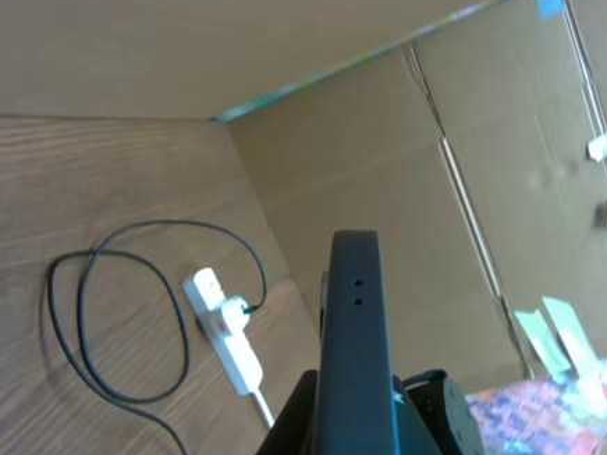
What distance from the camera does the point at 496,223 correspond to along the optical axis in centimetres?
94.2

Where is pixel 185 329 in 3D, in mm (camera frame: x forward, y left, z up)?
(672, 166, -146)

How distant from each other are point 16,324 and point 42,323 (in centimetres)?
2.6

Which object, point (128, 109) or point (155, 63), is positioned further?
point (128, 109)

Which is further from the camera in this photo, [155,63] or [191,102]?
[191,102]

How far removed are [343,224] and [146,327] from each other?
0.53 meters

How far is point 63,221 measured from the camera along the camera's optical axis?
55.0 cm

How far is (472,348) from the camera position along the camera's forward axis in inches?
39.84

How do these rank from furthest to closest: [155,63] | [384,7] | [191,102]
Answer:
[191,102]
[384,7]
[155,63]

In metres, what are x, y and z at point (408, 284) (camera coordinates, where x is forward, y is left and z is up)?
(1.015, -0.242, -0.131)

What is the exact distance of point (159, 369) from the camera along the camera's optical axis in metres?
0.60

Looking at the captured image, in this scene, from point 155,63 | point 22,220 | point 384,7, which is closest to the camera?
point 22,220

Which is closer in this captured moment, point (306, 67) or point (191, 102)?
point (191, 102)

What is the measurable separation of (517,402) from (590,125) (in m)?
0.65

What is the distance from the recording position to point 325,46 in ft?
2.54

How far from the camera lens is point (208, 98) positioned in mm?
814

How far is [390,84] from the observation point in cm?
93.7

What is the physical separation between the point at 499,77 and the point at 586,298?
51.9 cm

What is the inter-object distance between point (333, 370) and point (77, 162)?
0.61 meters

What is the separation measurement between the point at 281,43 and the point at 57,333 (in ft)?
1.55

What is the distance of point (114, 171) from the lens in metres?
0.66

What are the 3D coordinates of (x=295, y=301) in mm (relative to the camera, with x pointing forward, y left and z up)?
(1050, 14, -170)

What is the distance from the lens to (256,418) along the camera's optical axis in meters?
0.75
